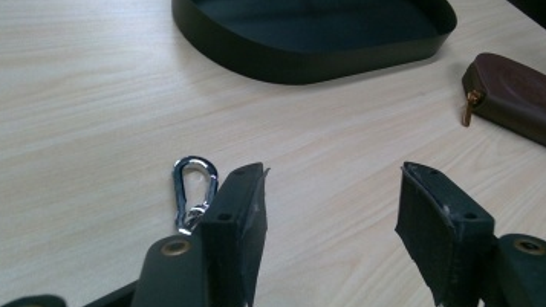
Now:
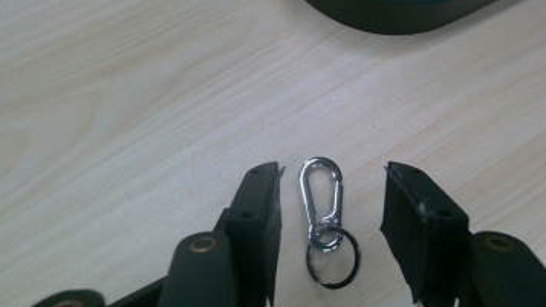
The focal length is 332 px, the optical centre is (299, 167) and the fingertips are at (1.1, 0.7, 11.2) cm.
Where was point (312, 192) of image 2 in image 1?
[186, 187]
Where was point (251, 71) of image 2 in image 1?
[138, 88]
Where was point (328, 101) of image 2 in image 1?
[210, 119]
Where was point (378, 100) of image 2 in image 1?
[257, 124]
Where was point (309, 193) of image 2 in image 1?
[182, 187]
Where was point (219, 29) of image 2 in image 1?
[112, 56]
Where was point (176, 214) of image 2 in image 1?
[17, 200]
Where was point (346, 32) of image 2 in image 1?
[231, 76]
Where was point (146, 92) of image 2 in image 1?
[14, 88]
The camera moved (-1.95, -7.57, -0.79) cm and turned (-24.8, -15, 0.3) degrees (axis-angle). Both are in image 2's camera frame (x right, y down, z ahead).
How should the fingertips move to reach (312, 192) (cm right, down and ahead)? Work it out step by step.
In image 1: (186, 187)
Lens distortion: small
Corrected for the turn = (186, 187) rotated by (24.8, 15, -0.3) degrees = (274, 40)
Disparity in y = 40 − 192 = -152 px
Pixels from centre = 40 − 167 = -127 px
Depth = (focal length × move down − pixels from centre × move ahead) / disparity = (332 × (-7.57) − (-127) × (-0.79)) / (-152) = (-2513.24 − 100.33) / (-152) = -2613.57 / (-152) = 17.2 cm
Right of the camera = (x − centre x) × depth / focal length = (312 − 299) × 17.2 / 332 = 0.7 cm
Down from the camera = (y − centre y) × depth / focal length = (192 − 167) × 17.2 / 332 = 1.3 cm
From the fingertips = (right, down, depth) − fingertips = (0.7, 1.3, 17.2) − (1.1, 0.7, 11.2) = (-0.4, 0.6, 6.0) cm
Between the fingers? no
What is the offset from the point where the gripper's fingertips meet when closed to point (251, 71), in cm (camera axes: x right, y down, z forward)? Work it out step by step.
In image 1: (138, 88)
Lens distortion: small
Corrected for the turn = (138, 88) rotated by (24.8, 15, -0.3) degrees = (213, -75)
Disparity in y = -75 − 71 = -146 px
Pixels from centre = -75 − 167 = -242 px
Depth = (focal length × move down − pixels from centre × move ahead) / disparity = (332 × (-7.57) − (-242) × (-0.79)) / (-146) = (-2513.24 − 191.18) / (-146) = -2704.42 / (-146) = 18.5 cm
Right of the camera = (x − centre x) × depth / focal length = (251 − 299) × 18.5 / 332 = -2.7 cm
Down from the camera = (y − centre y) × depth / focal length = (71 − 167) × 18.5 / 332 = -5.3 cm
From the fingertips = (right, down, depth) − fingertips = (-2.7, -5.3, 18.5) − (1.1, 0.7, 11.2) = (-3.8, -6.0, 7.3) cm
Between the fingers? no
